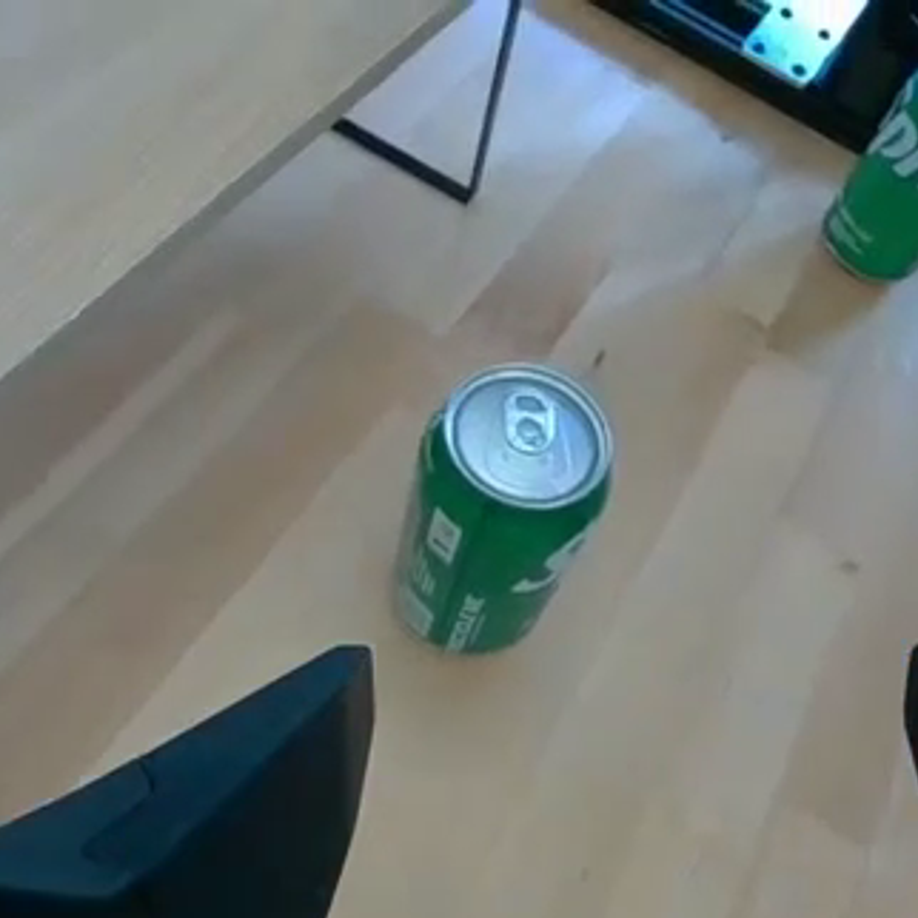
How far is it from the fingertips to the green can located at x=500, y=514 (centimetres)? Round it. About 18 centimetres.
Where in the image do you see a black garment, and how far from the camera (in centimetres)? Not in the image.
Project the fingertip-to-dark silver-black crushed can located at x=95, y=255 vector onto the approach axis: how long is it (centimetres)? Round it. Not in this picture.
